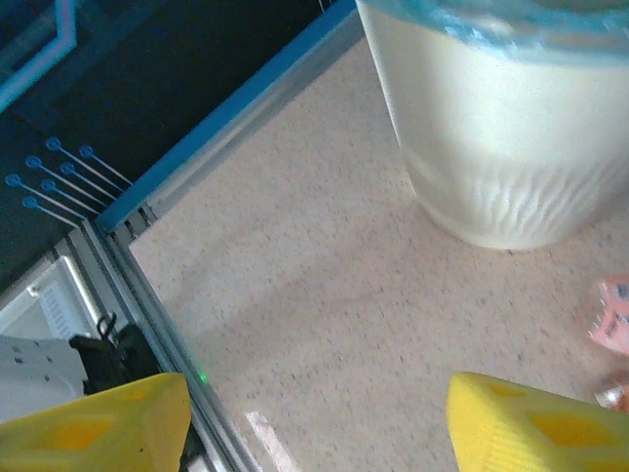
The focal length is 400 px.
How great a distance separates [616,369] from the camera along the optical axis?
0.367m

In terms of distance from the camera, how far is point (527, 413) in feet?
0.226

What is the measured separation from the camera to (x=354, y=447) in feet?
1.327

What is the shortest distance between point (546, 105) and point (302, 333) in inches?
13.62

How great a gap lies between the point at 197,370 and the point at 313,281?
0.180m

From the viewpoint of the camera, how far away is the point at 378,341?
1.440 feet

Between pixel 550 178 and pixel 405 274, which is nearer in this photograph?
pixel 550 178

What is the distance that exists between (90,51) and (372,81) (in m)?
0.371

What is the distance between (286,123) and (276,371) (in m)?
0.350

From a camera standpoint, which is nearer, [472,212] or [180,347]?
[472,212]

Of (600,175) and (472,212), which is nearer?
(600,175)

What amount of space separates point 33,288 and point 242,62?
0.488 meters

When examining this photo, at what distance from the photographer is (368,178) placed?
1.704 ft

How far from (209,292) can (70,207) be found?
0.284 m

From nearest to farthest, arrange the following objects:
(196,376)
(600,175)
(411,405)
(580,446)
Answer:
(580,446) < (600,175) < (411,405) < (196,376)

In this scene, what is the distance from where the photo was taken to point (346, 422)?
1.366 ft

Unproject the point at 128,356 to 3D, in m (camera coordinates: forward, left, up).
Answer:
(0.516, 0.243, -0.158)

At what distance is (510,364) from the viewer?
39.3cm

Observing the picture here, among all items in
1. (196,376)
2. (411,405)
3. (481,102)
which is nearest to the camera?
(481,102)

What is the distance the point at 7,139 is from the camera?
0.498 meters

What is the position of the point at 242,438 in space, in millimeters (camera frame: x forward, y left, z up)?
(441, 80, -226)

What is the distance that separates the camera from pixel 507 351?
398 millimetres

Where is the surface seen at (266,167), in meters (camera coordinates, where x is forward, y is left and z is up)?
(0.576, 0.069, 0.097)
